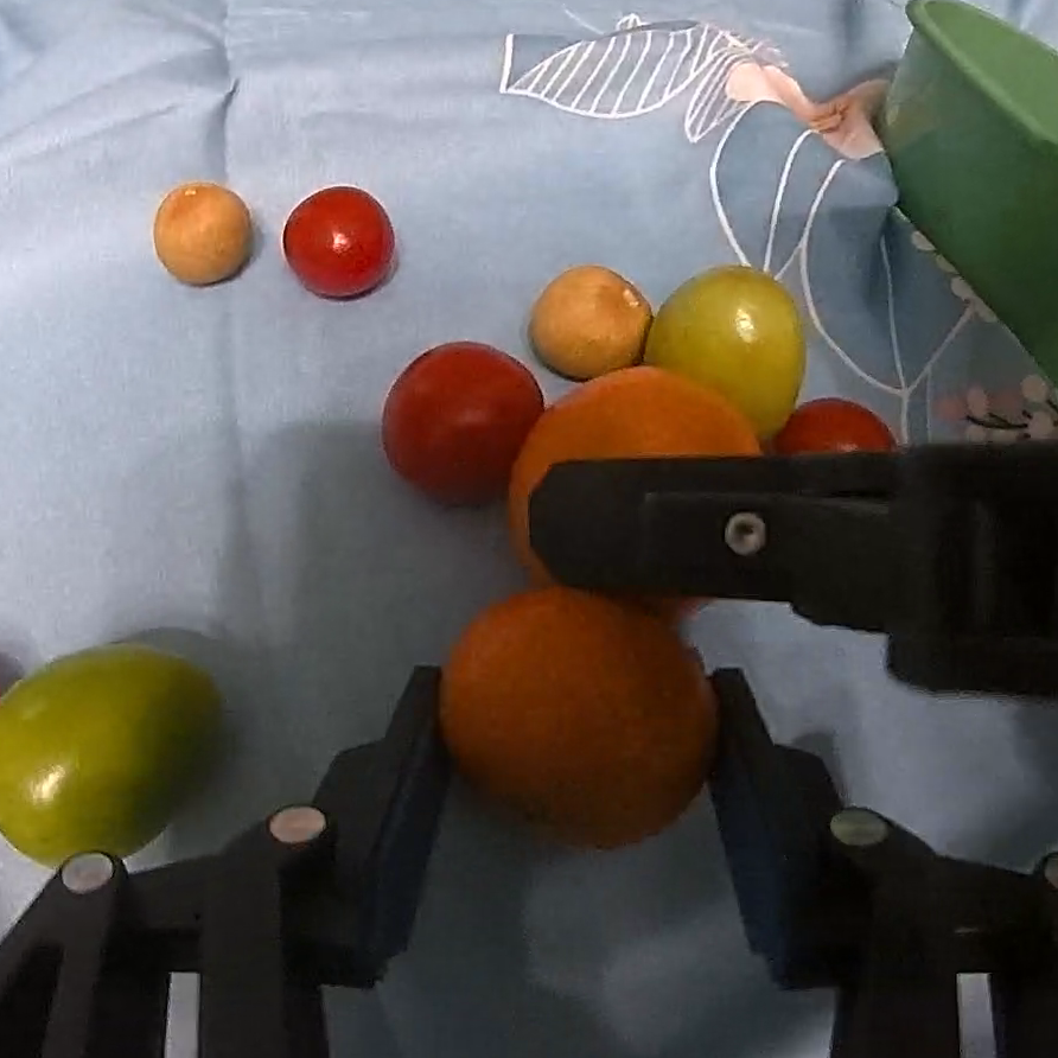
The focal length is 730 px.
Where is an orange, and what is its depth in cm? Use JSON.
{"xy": [574, 702], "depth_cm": 9.2}
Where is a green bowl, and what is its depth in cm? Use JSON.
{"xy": [1030, 172], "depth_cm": 14.2}
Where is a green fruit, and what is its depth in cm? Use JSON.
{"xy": [94, 750], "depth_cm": 8.3}
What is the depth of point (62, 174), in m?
0.145
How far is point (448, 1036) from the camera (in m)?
0.096
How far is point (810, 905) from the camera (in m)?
0.066
